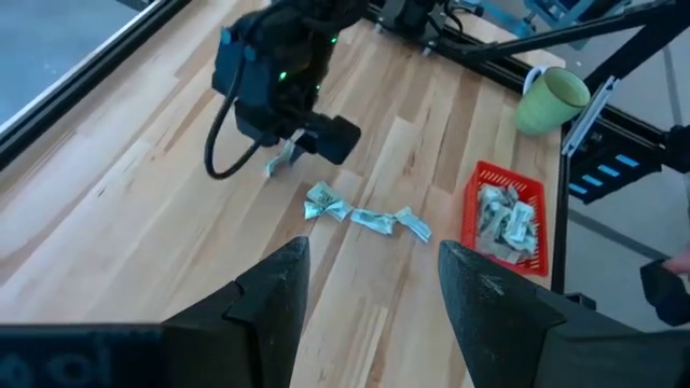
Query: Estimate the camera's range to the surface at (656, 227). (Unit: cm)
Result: 194.7 cm
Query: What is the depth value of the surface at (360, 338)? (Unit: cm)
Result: 42.3 cm
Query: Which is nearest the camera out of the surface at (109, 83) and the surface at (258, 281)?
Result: the surface at (258, 281)
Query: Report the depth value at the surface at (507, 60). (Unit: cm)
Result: 71.6 cm
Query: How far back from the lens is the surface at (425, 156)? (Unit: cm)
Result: 57.7 cm
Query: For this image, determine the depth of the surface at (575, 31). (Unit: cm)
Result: 58.8 cm
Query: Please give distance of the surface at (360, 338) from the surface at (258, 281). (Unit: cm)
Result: 38.1 cm
